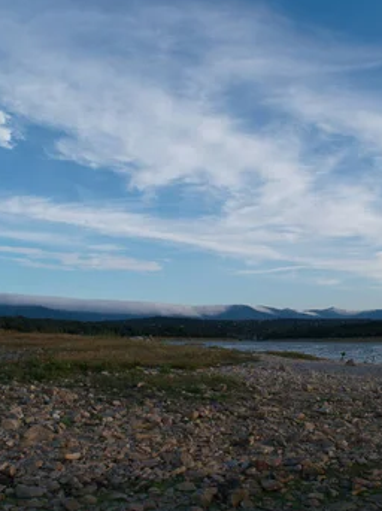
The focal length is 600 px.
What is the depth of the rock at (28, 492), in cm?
733.8
